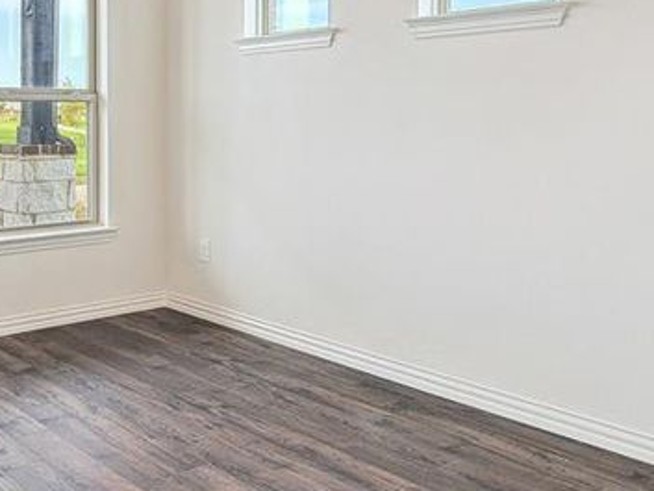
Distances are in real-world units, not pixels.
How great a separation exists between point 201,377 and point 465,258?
4.02 feet

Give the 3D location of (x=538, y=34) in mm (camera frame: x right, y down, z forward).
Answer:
(763, -791, 3071)

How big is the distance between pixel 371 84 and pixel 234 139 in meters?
0.97

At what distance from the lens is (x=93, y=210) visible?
4.46m

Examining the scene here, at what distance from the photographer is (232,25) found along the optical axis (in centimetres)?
416

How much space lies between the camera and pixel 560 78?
9.98ft

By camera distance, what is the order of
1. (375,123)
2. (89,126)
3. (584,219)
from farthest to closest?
(89,126)
(375,123)
(584,219)

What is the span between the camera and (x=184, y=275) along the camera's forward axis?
15.3 feet

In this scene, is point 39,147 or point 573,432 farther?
point 39,147

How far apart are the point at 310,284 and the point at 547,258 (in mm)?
1213

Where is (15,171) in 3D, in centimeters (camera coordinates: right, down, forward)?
(-165, -38, 406)

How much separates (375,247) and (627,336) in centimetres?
108

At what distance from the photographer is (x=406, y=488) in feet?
8.74

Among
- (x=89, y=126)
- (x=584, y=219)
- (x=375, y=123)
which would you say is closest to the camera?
(x=584, y=219)

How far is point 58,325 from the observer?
4233 mm

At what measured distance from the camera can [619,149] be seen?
9.67ft

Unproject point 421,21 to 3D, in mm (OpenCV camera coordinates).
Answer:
(381, -933, 3348)

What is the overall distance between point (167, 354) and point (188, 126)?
1.36 meters

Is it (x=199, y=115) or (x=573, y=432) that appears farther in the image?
(x=199, y=115)

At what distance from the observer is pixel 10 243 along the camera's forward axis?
156 inches

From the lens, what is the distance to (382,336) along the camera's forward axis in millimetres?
3722

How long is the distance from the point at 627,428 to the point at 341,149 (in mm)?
1564

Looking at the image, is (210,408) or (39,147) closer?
(210,408)
